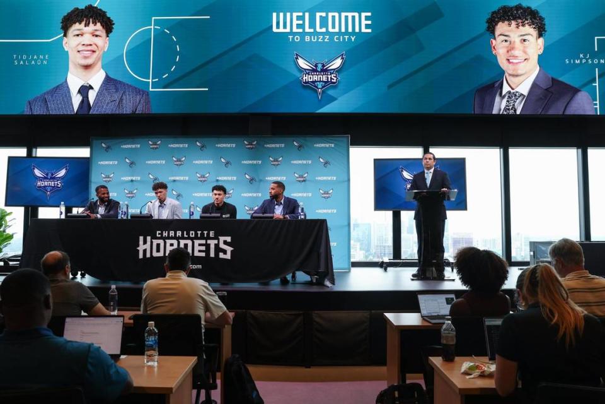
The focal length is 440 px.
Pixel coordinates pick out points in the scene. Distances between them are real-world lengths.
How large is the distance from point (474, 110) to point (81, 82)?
644cm

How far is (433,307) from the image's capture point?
310 cm

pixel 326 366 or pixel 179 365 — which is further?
pixel 326 366

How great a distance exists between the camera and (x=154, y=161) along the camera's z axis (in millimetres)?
7285

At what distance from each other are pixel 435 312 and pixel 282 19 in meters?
5.60

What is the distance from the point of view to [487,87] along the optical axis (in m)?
7.00

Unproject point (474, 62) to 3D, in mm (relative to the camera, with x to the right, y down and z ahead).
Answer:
(2759, -2234, 6988)

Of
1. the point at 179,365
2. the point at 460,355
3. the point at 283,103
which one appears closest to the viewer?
the point at 179,365

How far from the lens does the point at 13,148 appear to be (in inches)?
315

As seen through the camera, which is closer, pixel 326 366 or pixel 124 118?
pixel 326 366

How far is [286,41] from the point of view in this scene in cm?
705

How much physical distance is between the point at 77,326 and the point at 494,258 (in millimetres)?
2341

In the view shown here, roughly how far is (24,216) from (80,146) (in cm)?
163

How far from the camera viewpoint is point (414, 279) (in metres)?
5.53

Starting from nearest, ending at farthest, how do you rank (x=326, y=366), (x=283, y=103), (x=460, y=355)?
(x=460, y=355) < (x=326, y=366) < (x=283, y=103)

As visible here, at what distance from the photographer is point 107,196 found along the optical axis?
618 centimetres

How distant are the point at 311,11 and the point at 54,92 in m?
4.45

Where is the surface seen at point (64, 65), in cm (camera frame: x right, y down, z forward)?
(-398, -227, 730)

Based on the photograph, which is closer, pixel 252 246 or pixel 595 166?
pixel 252 246

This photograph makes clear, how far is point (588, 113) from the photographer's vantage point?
6938 millimetres

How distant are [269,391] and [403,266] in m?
4.22

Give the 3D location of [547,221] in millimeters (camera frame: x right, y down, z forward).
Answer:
(4375, 343, 7781)

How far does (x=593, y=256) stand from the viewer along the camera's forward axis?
609 centimetres
